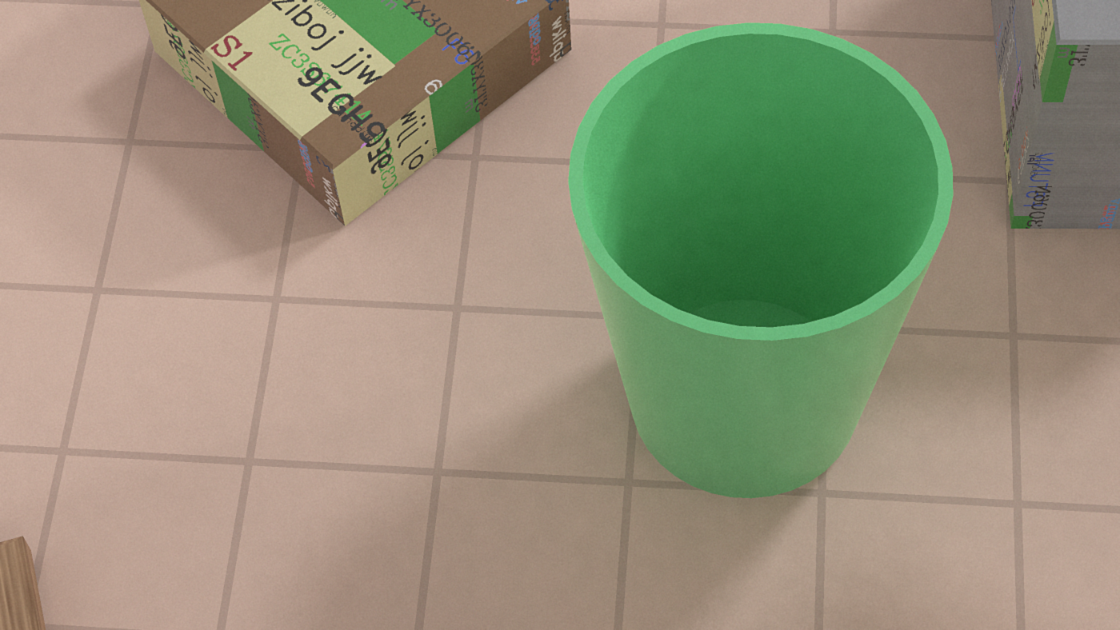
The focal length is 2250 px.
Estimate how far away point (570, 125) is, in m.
0.59
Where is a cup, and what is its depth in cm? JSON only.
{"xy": [756, 235], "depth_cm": 53.7}
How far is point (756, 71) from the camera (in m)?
0.49
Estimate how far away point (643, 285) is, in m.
0.53
